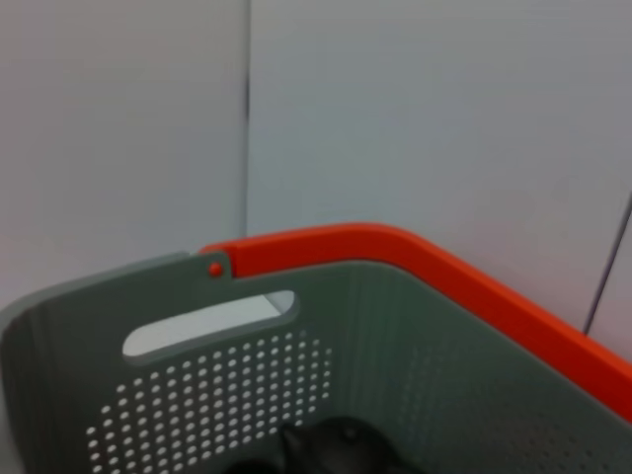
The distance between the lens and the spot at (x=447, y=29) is 40.1 cm.
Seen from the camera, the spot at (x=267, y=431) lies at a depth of 44.1 cm.
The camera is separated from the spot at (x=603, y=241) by 34.2 cm.
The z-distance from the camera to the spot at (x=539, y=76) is 35.5 cm.
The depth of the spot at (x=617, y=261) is 33.5 cm.
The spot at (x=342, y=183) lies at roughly 51.6 cm from the camera.
